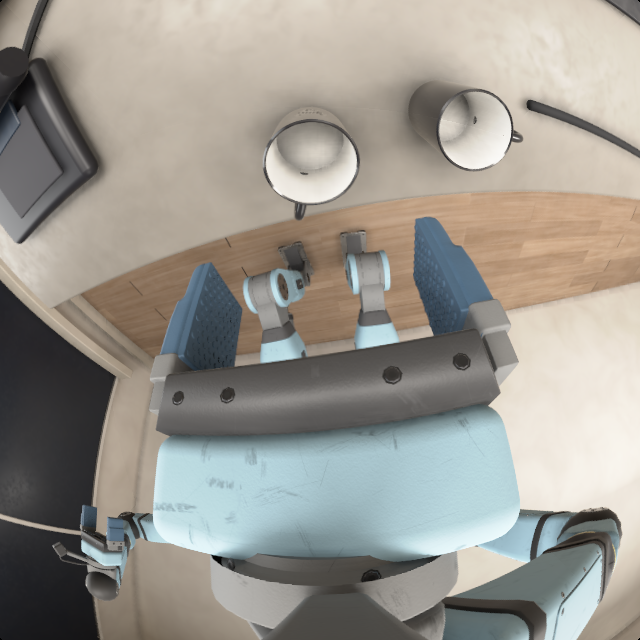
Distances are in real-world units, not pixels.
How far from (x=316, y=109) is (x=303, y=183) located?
3.39 inches

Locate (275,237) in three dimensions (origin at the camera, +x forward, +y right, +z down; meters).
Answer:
(1.251, -0.213, -0.395)

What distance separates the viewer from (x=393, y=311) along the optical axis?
1.76 meters

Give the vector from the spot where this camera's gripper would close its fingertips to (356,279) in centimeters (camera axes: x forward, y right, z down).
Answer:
(66.4, 10.9, -9.4)

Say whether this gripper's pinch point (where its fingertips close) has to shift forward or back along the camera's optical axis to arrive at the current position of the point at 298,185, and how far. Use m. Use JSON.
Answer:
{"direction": "forward", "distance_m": 0.139}

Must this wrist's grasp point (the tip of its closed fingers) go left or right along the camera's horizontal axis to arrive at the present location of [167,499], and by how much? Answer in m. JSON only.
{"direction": "left", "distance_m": 0.038}

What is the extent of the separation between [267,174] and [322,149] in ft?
0.34

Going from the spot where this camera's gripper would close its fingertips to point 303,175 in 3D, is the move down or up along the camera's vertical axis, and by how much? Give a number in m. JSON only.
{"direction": "up", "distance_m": 0.144}

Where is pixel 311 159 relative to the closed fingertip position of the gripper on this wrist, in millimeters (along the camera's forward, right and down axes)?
(160, -9, -168)

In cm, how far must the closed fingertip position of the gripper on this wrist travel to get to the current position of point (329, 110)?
24.0

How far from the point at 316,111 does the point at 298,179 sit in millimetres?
82

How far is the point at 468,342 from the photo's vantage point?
0.203 feet

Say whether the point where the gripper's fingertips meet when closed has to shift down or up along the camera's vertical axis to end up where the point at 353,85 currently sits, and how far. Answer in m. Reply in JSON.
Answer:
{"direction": "up", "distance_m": 0.231}

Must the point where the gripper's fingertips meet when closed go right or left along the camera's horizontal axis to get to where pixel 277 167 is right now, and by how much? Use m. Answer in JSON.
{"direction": "left", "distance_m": 0.044}

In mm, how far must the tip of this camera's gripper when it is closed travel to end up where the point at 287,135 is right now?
232

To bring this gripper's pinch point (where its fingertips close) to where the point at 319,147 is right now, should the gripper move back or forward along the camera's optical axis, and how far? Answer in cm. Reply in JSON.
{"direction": "forward", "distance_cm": 14.7}

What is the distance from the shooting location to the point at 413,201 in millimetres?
1107

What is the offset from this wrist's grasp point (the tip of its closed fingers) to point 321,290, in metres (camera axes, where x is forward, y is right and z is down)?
(1.440, 0.010, -0.146)

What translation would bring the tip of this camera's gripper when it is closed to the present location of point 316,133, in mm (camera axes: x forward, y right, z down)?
(133, -3, -189)

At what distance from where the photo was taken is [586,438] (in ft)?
3.53
